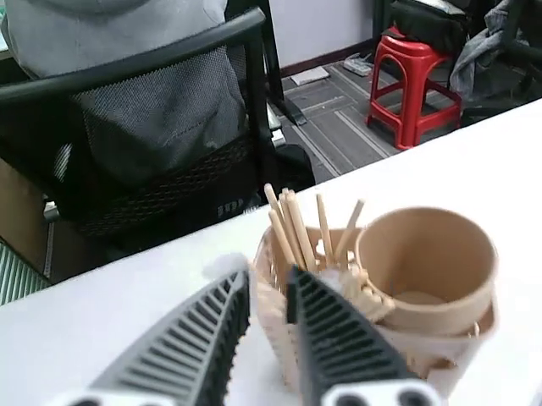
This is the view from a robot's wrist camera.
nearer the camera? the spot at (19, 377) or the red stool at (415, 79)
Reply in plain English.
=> Comparing the spot at (19, 377) and the red stool at (415, 79), the smaller distance from the camera belongs to the spot at (19, 377).
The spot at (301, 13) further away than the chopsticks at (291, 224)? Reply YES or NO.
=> YES
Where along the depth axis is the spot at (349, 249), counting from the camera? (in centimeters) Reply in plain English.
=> From the lens, the spot at (349, 249) is about 28.2 centimeters away.
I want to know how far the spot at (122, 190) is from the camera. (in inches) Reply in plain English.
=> The range from the camera to the spot at (122, 190) is 29.4 inches.
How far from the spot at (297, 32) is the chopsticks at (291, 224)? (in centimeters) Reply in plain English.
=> The direct distance between the chopsticks at (291, 224) and the spot at (297, 32) works out to 222.5 centimeters.
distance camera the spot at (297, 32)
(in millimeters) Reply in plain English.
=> The estimated depth of the spot at (297, 32) from the camera is 2246 millimeters.
